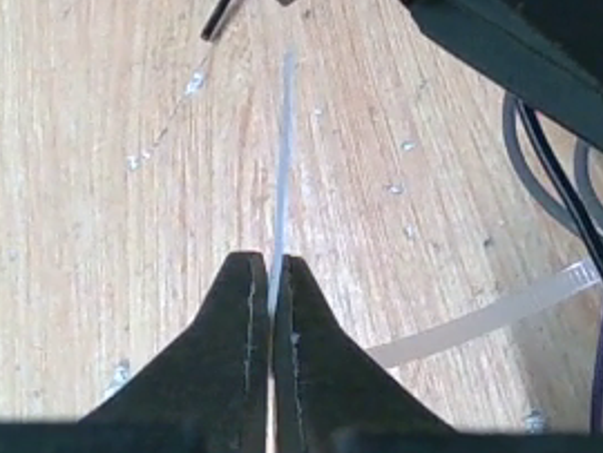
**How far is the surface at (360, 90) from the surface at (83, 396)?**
Around 11.1 cm.

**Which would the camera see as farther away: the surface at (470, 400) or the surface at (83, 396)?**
The surface at (83, 396).

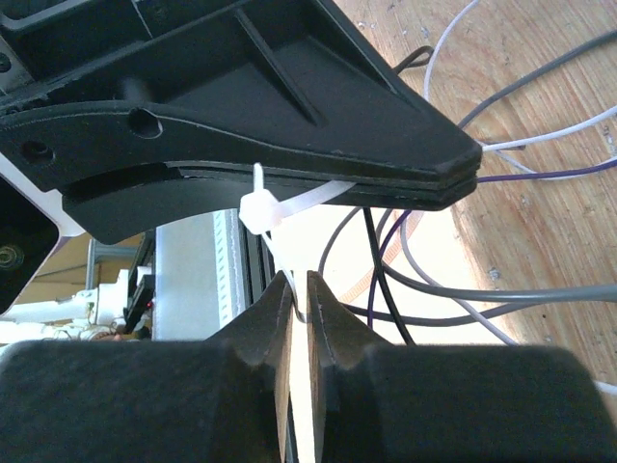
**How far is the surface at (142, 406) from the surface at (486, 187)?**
Around 15.4 cm.

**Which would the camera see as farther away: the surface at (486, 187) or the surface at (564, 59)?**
The surface at (486, 187).

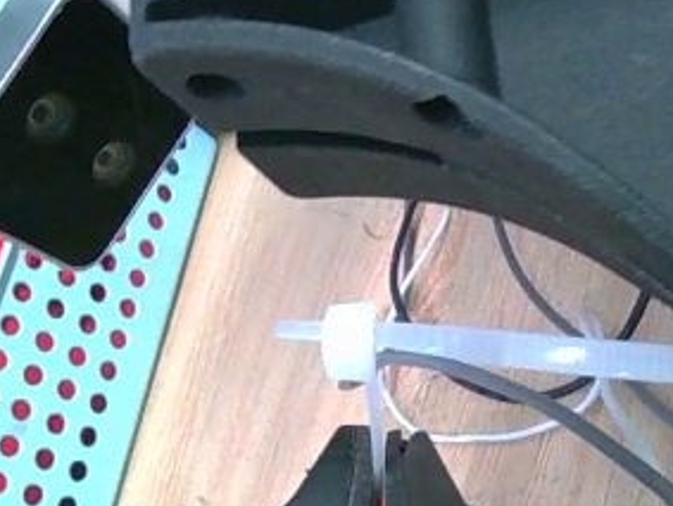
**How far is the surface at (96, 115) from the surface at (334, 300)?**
Around 18.8 cm.

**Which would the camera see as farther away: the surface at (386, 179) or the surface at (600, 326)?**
The surface at (600, 326).

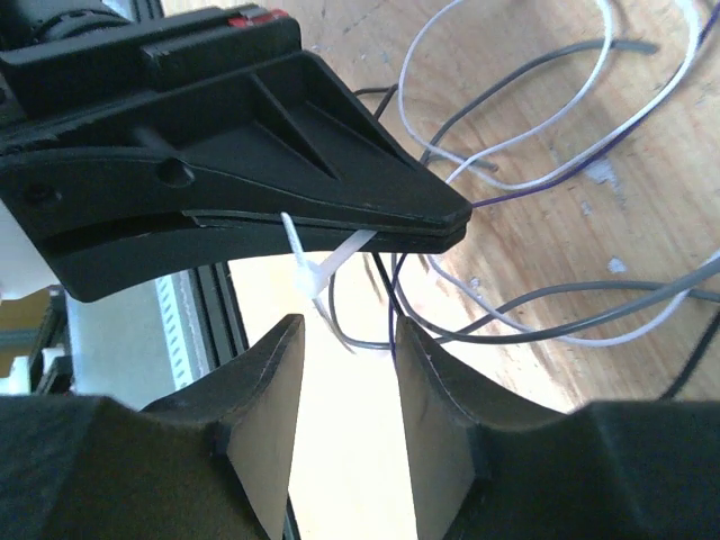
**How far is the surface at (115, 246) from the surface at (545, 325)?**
Around 14.9 cm.

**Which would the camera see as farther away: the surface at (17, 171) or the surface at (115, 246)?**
The surface at (115, 246).

